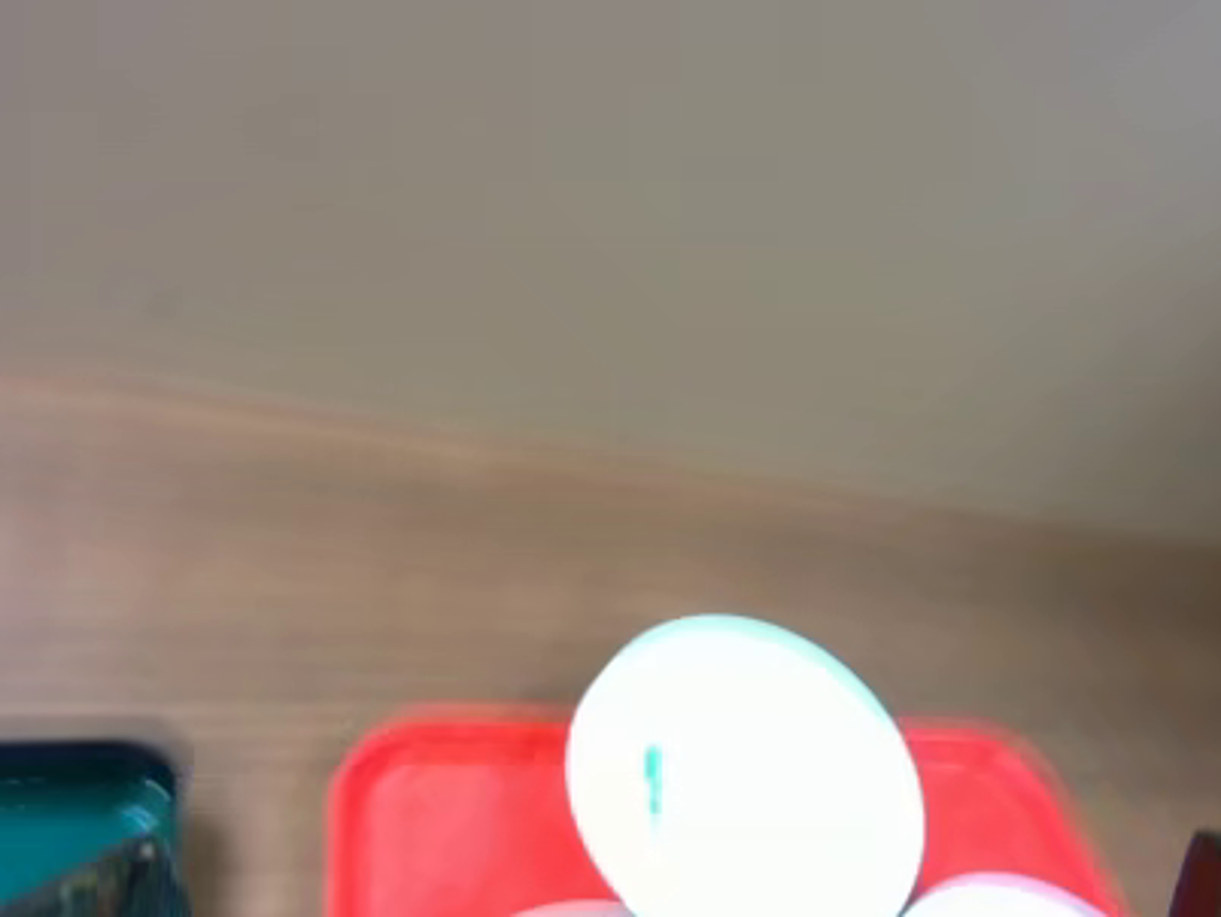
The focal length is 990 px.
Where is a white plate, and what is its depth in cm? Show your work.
Pixel: (745, 790)
Opposite edges: (585, 701), (912, 888)
Size in the image = sqrt((912 - 585)**2 + (888 - 701)**2) = 377 px
Actual size ~ 18.4 cm
Depth = focal length * actual size / size in the image = 990 * 18.4 / 377 = 48.3 cm
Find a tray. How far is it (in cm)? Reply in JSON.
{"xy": [454, 839], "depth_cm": 44.9}
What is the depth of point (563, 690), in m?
0.536
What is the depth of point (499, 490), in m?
0.643
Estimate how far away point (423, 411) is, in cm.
65.3
